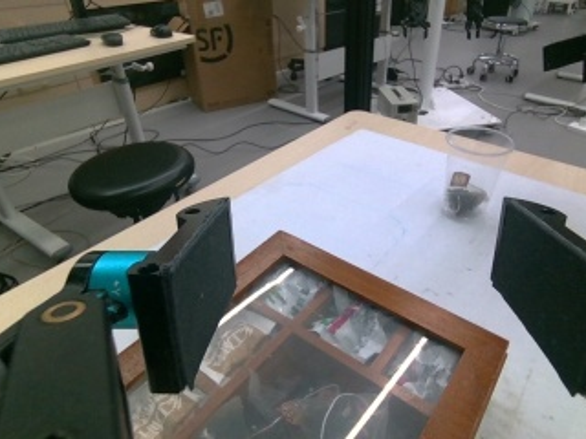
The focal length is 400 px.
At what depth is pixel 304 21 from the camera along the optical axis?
7.032ft

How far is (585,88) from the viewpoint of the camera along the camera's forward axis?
2.32 metres

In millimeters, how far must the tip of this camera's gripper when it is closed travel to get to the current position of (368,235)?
328

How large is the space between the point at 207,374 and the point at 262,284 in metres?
0.08

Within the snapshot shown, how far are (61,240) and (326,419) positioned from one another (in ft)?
4.79

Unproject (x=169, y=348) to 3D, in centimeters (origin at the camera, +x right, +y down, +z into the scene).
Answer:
(-2.2, 2.3, 7.3)

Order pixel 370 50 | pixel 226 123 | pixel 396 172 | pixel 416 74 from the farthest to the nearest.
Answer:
1. pixel 416 74
2. pixel 226 123
3. pixel 370 50
4. pixel 396 172

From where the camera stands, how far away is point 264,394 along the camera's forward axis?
0.24 meters

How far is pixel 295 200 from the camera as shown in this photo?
1.630ft

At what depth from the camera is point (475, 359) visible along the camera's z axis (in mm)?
232

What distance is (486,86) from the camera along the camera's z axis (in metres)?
2.77

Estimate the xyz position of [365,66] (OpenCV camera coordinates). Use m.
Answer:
(0.266, -0.561, 1.437)

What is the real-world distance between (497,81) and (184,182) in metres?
2.73

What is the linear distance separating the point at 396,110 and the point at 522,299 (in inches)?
84.25

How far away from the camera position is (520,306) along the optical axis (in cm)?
9.0

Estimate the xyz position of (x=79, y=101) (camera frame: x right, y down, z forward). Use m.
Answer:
(-0.874, -0.488, 1.717)

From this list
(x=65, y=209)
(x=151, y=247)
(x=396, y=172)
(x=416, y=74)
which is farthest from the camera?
(x=416, y=74)

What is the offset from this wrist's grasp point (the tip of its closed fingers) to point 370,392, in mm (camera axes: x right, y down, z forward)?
(26, 95, 120)

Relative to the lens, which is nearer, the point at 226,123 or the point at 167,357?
the point at 167,357

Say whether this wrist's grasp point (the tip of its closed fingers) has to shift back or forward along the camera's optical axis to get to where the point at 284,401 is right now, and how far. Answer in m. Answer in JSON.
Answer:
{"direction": "forward", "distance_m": 0.122}

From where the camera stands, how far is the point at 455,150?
1.325 feet

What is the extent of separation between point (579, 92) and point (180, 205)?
3171 millimetres

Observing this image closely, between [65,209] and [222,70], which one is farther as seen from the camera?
[222,70]

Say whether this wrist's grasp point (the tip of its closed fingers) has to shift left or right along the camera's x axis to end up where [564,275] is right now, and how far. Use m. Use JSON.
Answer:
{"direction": "right", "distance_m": 0.033}

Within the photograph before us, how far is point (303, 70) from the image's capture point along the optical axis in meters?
3.12

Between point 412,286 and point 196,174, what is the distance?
167.7cm

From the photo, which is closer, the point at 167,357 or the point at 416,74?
the point at 167,357
